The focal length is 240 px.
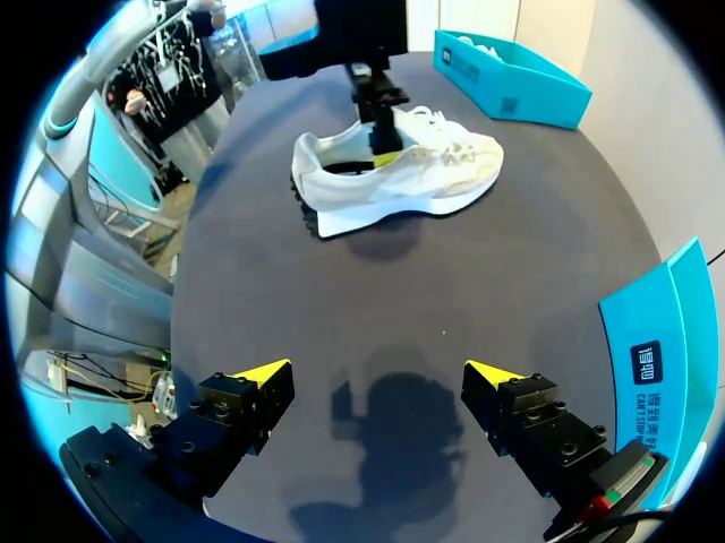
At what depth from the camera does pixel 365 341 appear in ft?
0.818

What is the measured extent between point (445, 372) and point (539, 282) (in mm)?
166

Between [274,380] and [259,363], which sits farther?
[259,363]

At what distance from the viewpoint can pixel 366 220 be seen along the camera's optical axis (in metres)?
0.285

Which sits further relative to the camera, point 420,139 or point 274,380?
point 420,139

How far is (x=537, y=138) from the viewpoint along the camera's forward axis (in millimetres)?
355

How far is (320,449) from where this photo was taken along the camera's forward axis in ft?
0.681

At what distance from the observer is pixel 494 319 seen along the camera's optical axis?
24.5 cm

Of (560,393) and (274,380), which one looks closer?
(274,380)

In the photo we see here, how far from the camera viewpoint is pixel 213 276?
29.6 cm

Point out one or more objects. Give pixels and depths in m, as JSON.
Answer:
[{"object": "shoe", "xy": [397, 170], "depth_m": 0.224}]

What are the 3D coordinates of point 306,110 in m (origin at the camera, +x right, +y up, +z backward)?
(-0.167, 0.391, -0.435)

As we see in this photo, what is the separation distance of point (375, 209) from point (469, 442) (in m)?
0.287

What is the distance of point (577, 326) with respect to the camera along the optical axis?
0.745 feet

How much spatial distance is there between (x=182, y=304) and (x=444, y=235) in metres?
0.404

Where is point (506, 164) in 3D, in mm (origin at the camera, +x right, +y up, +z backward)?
(216, 192, -327)

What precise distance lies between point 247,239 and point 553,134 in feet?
2.171

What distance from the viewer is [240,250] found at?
30.6 cm
